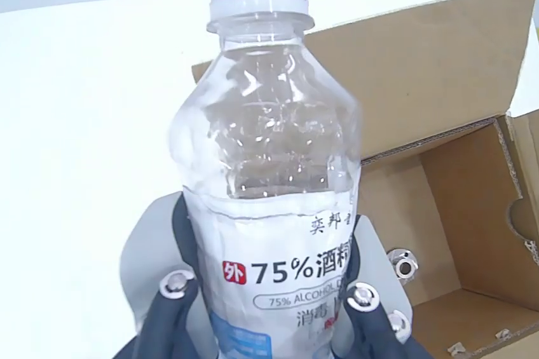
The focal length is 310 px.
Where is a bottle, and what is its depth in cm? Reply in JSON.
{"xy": [266, 136], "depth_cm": 8.1}
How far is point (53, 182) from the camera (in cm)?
36.0
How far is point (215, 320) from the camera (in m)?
0.111
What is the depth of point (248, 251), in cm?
9.0
